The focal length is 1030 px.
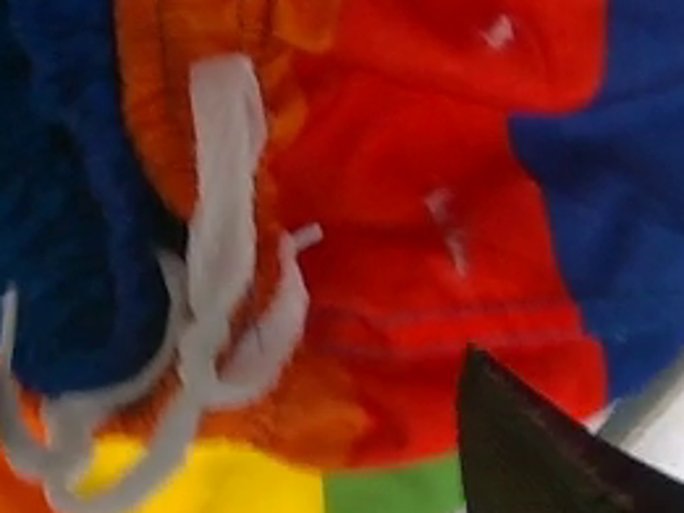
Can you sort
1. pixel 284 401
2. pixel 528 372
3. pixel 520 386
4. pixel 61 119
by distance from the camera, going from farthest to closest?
1. pixel 528 372
2. pixel 284 401
3. pixel 61 119
4. pixel 520 386

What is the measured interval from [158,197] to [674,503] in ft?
0.32

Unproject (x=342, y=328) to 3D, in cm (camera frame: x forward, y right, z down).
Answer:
(19.6, 0.0, 1.3)

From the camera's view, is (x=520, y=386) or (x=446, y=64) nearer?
(x=520, y=386)

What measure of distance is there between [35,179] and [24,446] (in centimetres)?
4.4

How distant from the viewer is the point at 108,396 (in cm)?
16.2

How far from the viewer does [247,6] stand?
160 mm

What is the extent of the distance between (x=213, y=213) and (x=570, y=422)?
0.07m

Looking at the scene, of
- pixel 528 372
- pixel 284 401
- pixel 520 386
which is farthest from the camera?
pixel 528 372

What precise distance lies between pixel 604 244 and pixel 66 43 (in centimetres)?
13.4

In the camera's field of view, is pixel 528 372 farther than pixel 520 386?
Yes

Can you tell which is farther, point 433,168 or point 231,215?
point 433,168

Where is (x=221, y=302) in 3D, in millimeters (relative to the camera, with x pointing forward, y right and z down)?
(159, -19, 7)

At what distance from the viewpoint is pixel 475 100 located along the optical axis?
0.20 m

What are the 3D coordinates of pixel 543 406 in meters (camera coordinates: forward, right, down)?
(0.122, 0.023, 0.017)

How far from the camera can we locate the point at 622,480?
98mm

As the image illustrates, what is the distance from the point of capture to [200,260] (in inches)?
6.23

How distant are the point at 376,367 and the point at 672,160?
0.321 feet

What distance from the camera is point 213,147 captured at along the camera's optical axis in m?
0.16

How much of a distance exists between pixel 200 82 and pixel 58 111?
0.074 ft

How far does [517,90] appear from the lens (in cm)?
20.3

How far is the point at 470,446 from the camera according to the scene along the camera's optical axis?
0.463 feet

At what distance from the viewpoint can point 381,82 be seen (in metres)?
0.19
